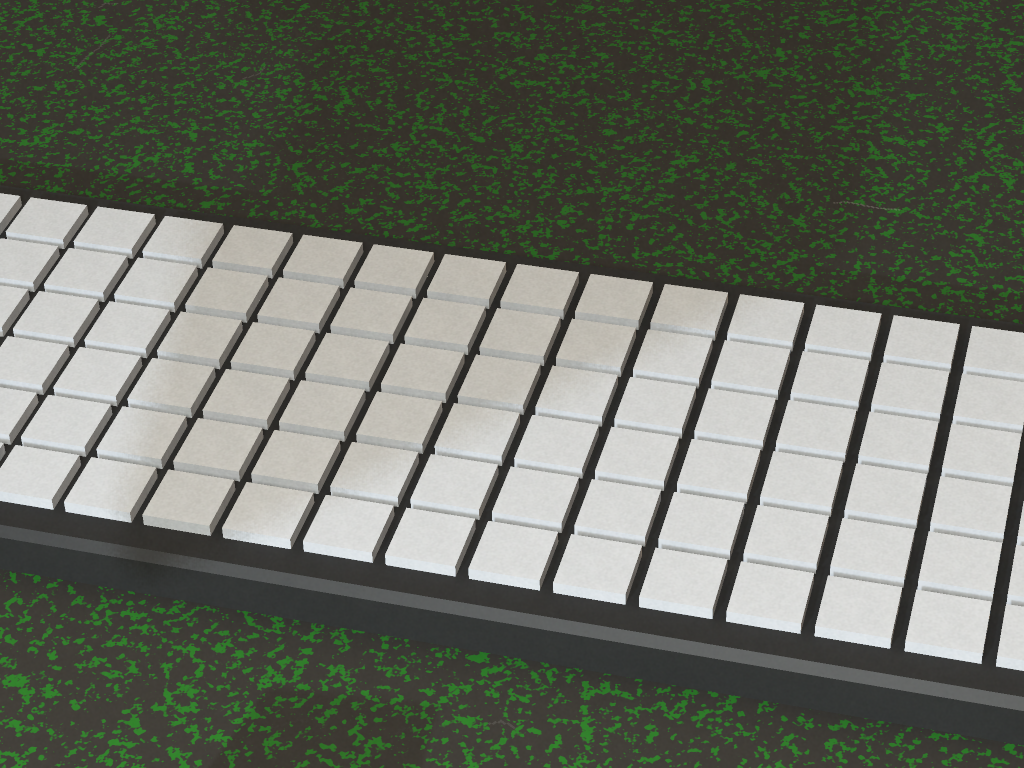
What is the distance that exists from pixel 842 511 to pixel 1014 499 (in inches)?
1.53

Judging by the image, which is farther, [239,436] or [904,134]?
[904,134]

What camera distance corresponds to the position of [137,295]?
2.058 ft

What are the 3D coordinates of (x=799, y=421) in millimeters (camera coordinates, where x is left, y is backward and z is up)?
(-67, -581, -9)

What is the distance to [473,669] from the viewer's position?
546 mm

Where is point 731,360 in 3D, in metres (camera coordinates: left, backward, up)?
(-0.052, -0.600, 0.006)

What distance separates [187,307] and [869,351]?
0.552 feet

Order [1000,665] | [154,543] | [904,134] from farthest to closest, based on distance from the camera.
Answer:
[904,134], [154,543], [1000,665]

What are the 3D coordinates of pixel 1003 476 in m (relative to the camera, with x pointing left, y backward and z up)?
(-0.110, -0.564, -0.021)

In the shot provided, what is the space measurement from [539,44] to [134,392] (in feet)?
0.681

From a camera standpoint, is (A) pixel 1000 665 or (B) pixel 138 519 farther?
(B) pixel 138 519

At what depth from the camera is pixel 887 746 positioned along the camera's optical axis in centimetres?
52.4

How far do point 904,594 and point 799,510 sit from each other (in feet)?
0.111

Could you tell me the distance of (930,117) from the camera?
71.1cm

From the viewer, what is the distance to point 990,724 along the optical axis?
0.520m

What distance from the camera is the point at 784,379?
59.8 centimetres

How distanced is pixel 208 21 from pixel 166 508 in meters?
0.244

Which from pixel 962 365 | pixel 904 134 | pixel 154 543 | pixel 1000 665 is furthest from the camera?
pixel 904 134

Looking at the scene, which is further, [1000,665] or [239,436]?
[239,436]

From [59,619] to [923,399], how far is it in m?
0.205

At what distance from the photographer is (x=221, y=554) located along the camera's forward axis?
0.556 meters

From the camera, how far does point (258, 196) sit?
690 mm

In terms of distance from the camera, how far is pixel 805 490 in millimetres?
562
